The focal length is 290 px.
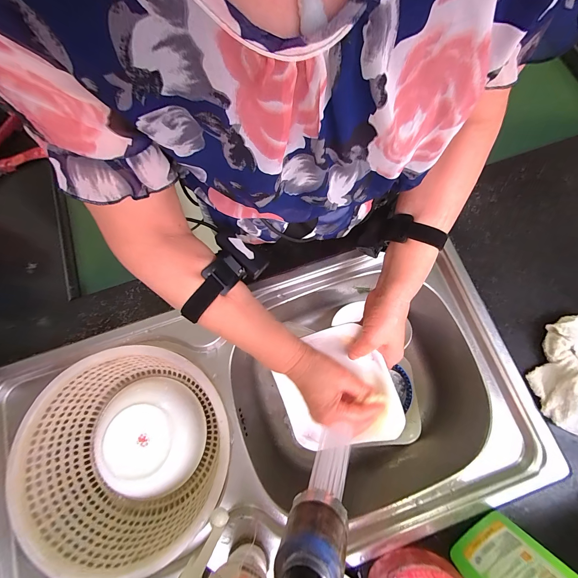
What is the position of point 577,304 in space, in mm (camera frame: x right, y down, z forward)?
(421, 22, 393)

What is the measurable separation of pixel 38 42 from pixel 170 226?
16.2cm

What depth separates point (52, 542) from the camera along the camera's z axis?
1.334 feet

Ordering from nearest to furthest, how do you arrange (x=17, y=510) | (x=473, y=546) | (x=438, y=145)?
(x=438, y=145) < (x=473, y=546) < (x=17, y=510)

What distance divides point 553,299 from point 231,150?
493mm

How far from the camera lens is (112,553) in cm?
41.5

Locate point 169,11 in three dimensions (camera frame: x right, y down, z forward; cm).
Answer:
(-5.9, -13.9, 14.3)

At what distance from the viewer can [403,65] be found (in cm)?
17.8

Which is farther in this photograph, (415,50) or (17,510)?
(17,510)

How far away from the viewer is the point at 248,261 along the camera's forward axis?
0.357 metres

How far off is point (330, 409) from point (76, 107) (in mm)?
345

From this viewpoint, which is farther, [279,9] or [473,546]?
[473,546]

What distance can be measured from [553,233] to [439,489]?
0.425 metres

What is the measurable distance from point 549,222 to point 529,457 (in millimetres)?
356

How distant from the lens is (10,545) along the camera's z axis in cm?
39.6

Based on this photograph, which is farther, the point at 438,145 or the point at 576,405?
the point at 576,405

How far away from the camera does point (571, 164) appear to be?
46.1cm

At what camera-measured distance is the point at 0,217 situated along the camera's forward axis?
2.128 ft

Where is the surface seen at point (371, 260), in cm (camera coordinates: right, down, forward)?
(13.2, -4.5, 44.4)

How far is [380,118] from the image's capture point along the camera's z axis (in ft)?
0.649

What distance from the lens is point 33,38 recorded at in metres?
0.145

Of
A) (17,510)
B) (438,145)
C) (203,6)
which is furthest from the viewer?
(17,510)

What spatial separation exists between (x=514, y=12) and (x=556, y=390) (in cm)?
42.4
